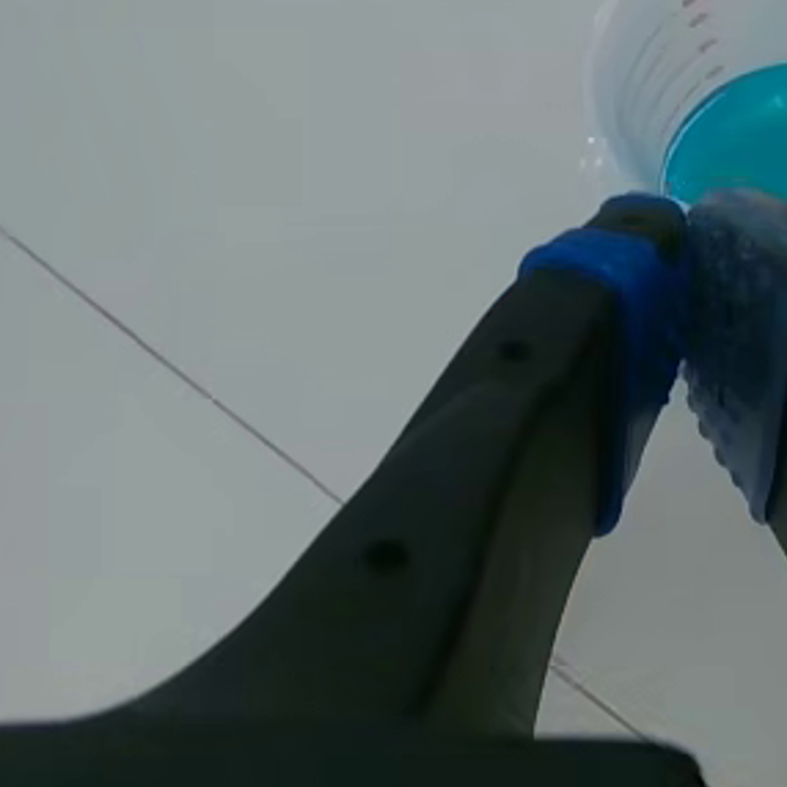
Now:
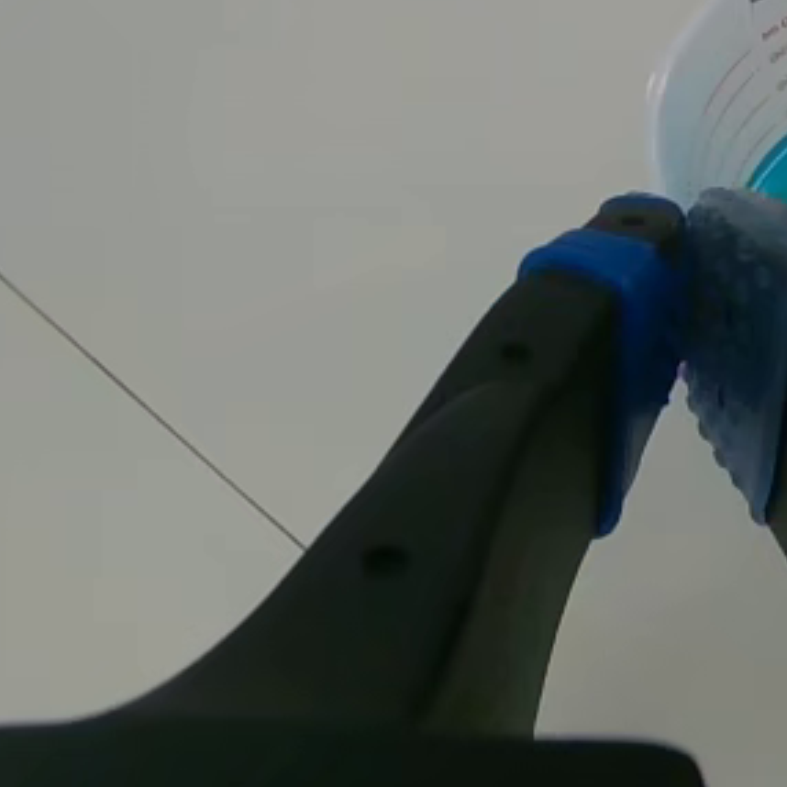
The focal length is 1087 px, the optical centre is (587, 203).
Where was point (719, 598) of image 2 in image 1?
[650, 482]
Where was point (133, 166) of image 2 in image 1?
[134, 141]
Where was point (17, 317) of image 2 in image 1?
[27, 272]
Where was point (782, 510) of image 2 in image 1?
on the gripper
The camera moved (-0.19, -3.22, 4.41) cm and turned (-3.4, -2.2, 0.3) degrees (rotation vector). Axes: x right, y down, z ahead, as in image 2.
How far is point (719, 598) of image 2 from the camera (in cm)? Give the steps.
Same point in image 1: (650, 482)
Lens distortion: small
Corrected for the turn = (650, 482) rotated by (3.4, 2.2, -0.3) degrees = (692, 414)
Disparity in y = 414 - 598 = -184 px
Pixels from centre = 414 - 203 = 211 px
Depth = (focal length * move down - pixels from centre * move ahead) / disparity = (1087 * (-3.22) - 211 * 4.41) / (-184) = (-3500.14 - 930.51) / (-184) = -4430.65 / (-184) = 24.1 cm
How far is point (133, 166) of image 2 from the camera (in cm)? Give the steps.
Same point in image 1: (134, 141)
Lens distortion: small
Corrected for the turn = (134, 141) rotated by (3.4, 2.2, -0.3) degrees = (180, 80)
Disparity in y = 80 - 166 = -86 px
Pixels from centre = 80 - 203 = -123 px
Depth = (focal length * move down - pixels from centre * move ahead) / disparity = (1087 * (-3.22) - (-123) * 4.41) / (-86) = (-3500.14 - (-542.43)) / (-86) = -2957.71 / (-86) = 34.4 cm
